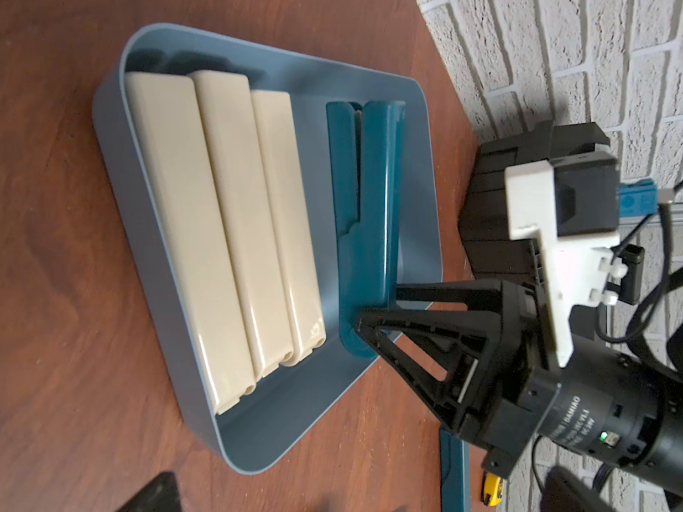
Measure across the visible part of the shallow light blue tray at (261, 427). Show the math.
True size ≈ 19.2 cm
Opposite edges: (237, 39), (343, 393)
Size in the image = √((343 - 237)² + (393 - 39)²) = 370 px
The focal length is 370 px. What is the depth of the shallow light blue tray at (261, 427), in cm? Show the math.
Depth = focal length × true size / size in the image = 370 × 19.2 / 370 = 19.2 cm
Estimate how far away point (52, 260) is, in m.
0.148
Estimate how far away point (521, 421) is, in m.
0.173
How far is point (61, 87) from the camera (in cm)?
14.9
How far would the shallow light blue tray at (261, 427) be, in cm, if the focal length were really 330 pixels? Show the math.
Depth = focal length × true size / size in the image = 330 × 19.2 / 370 = 17.1 cm
